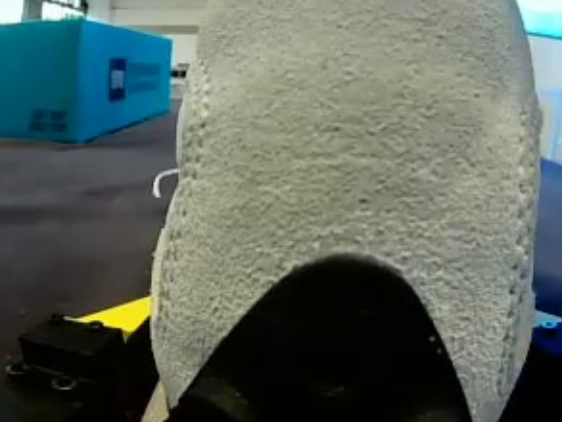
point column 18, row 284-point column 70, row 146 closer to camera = point column 18, row 284
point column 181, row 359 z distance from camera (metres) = 0.062
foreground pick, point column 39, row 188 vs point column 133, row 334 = point column 133, row 334
